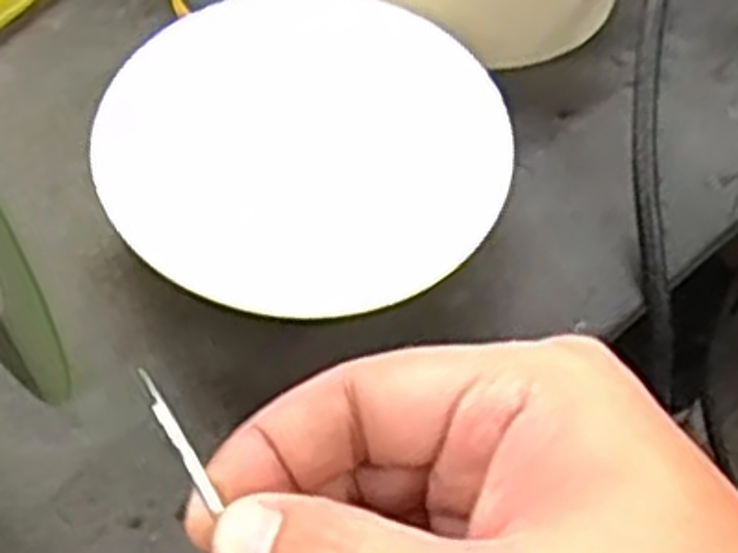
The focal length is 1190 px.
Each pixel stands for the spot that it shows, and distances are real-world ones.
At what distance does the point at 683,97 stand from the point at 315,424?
0.596 feet

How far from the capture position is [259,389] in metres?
0.292

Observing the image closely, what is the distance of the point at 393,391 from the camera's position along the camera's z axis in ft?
0.753

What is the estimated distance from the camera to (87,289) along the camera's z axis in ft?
1.004

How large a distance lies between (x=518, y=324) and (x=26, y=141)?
144 mm

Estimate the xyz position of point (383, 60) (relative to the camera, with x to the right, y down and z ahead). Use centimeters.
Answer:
(0.4, -5.8, 31.9)

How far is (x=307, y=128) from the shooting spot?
1.008ft

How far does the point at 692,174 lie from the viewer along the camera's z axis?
0.341m

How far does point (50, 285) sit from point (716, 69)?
0.207m

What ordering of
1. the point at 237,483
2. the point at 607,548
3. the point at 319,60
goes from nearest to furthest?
the point at 607,548
the point at 237,483
the point at 319,60

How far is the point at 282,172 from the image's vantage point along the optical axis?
300mm

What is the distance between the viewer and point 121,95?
0.303m

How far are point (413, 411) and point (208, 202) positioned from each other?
0.091 m

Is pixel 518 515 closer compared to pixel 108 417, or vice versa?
pixel 518 515

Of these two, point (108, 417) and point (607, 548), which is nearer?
point (607, 548)

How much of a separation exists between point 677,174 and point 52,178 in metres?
0.174

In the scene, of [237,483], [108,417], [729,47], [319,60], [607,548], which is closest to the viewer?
[607,548]

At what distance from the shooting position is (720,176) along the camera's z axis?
34.3cm

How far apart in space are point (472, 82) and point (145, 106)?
8.5 centimetres

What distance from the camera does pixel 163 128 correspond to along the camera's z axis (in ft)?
0.986

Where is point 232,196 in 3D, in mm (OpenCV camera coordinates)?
(-34, -20, 294)

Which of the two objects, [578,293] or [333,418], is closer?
[333,418]

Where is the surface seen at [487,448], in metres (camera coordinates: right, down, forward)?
(0.022, 0.032, 0.223)
